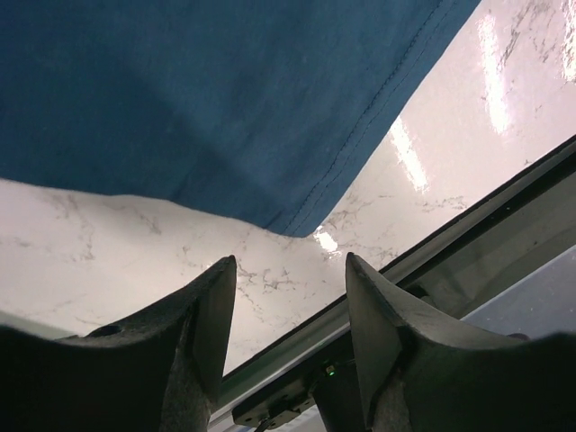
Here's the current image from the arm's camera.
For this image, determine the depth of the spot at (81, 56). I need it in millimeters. ~107 millimetres
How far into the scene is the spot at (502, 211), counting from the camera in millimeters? ~259 millimetres
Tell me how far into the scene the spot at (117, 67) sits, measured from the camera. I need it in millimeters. ~112 millimetres
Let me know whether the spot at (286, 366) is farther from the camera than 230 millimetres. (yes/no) yes
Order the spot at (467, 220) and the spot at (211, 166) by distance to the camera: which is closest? the spot at (211, 166)
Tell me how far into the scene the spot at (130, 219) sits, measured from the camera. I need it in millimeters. ~153 millimetres
